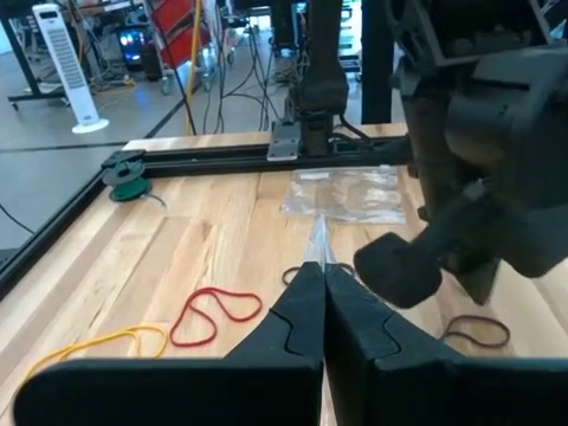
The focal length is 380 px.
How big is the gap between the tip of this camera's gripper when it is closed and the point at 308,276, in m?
0.016

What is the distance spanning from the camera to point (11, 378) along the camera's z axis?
1.154ft

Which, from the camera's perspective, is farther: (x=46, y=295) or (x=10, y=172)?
(x=10, y=172)

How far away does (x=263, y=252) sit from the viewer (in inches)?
18.70

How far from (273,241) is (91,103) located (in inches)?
130.38

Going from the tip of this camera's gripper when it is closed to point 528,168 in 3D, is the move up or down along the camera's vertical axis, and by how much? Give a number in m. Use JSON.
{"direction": "up", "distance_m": 0.043}

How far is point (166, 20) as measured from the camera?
10.591 feet

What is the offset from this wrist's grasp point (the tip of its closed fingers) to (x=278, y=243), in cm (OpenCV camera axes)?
(-1.8, 1.8, 37.9)

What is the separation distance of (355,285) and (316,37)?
1.577 ft

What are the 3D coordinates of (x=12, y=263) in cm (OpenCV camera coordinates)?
(-34.0, 6.3, 47.7)

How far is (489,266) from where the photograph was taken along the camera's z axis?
306 mm

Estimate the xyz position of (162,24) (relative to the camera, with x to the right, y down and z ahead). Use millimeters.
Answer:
(-1026, -1596, 3242)

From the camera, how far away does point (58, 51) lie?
2959mm

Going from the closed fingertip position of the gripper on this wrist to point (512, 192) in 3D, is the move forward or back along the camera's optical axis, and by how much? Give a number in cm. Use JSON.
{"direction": "forward", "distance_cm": 9.5}

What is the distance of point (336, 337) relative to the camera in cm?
8.0

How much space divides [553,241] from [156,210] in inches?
19.76

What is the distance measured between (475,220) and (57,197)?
250.5cm

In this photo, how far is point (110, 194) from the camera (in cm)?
62.4

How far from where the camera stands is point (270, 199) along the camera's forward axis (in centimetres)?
58.1

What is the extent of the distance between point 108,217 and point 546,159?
1.828ft

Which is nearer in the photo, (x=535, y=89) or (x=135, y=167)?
(x=535, y=89)

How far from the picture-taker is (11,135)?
3.305m

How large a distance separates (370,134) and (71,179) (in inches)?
90.88

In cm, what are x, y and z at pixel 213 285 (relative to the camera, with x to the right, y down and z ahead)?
(-7.9, 8.2, 43.3)

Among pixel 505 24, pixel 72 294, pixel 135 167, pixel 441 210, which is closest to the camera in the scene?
pixel 505 24

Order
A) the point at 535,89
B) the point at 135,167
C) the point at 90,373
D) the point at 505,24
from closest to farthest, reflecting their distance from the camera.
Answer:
the point at 90,373 < the point at 535,89 < the point at 505,24 < the point at 135,167

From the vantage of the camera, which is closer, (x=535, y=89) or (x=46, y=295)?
(x=535, y=89)
